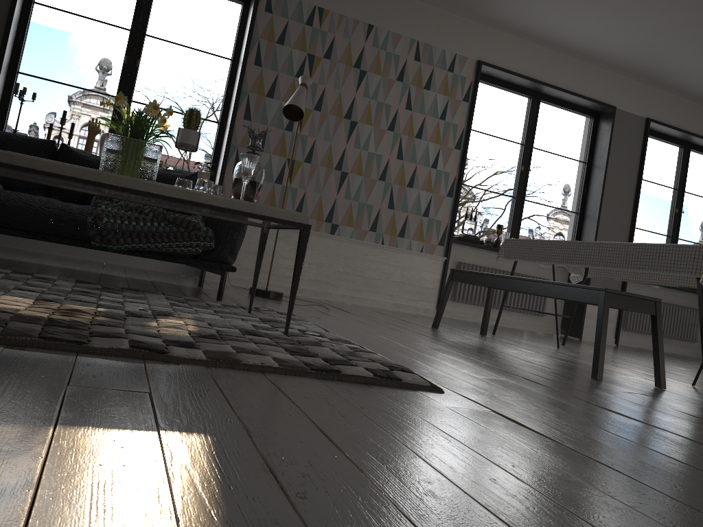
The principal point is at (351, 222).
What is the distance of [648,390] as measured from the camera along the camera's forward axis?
2.92 metres

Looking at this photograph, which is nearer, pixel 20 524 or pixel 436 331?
pixel 20 524

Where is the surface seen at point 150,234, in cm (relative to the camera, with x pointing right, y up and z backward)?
(-111, -7, -334)

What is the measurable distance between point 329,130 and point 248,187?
2.83 meters

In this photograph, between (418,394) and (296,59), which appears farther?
(296,59)

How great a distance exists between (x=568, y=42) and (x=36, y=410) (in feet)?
20.7

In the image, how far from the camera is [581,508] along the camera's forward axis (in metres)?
1.01

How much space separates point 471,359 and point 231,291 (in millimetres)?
2166

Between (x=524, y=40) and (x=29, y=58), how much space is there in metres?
32.8

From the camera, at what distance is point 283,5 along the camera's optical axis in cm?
544

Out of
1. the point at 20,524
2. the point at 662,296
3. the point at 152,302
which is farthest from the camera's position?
the point at 662,296

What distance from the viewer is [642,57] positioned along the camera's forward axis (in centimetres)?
627

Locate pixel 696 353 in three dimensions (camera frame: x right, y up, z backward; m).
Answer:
(4.33, -1.64, -7.62)

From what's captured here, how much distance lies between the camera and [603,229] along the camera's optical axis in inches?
266

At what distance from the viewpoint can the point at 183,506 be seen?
2.46ft

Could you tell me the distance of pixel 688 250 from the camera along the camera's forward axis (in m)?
3.33

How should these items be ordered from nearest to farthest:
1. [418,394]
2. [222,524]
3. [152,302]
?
1. [222,524]
2. [418,394]
3. [152,302]

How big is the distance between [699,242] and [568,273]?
50362mm

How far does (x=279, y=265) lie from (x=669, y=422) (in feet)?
12.3

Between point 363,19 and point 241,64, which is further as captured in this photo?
point 363,19

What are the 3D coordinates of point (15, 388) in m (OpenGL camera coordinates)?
(-0.61, -0.31, -1.11)

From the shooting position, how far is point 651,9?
5.29 meters

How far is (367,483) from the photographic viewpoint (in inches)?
37.3
